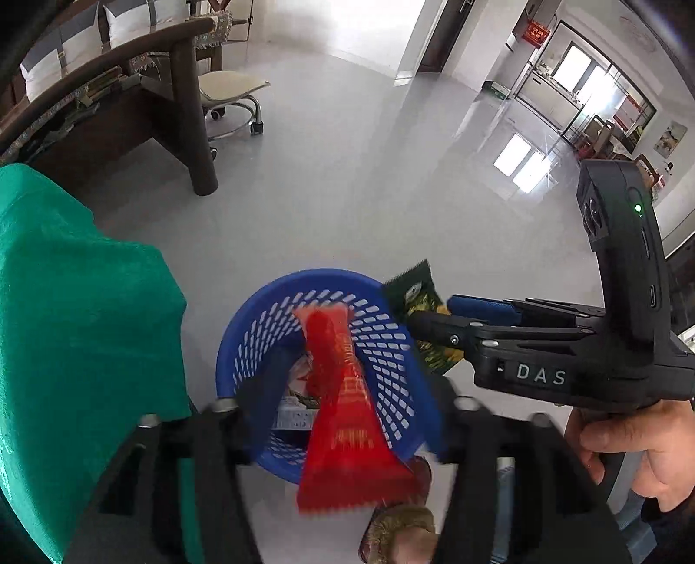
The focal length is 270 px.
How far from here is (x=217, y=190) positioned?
2.095 feet

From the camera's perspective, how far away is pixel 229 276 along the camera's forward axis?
0.543 m

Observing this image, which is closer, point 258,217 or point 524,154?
point 258,217

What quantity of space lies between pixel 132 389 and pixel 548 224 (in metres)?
1.552

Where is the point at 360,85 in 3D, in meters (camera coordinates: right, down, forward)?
(0.074, -1.213, 1.235)

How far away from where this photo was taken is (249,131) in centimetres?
79.1

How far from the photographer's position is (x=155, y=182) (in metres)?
0.600

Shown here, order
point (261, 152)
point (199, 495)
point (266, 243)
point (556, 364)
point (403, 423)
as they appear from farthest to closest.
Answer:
point (261, 152)
point (266, 243)
point (403, 423)
point (556, 364)
point (199, 495)

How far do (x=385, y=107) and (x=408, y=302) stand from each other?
1.353 m

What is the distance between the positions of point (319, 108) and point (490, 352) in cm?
122.2

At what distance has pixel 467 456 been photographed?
0.054m

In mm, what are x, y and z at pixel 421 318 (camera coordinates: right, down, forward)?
(43, 16, 151)

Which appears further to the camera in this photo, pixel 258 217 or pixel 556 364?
pixel 258 217

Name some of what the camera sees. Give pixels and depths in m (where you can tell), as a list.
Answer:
- red wrapper (347,416)
- green bag (417,295): 0.178 m
- wheeled stool (229,96): 0.538 m
- blue mesh basket (374,329)
- dark wooden table leg (192,117): 0.424 m

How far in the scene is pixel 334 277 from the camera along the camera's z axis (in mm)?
318

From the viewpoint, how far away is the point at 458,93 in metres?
1.770

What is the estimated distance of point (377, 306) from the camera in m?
0.348

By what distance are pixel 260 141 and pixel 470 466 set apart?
0.967 m
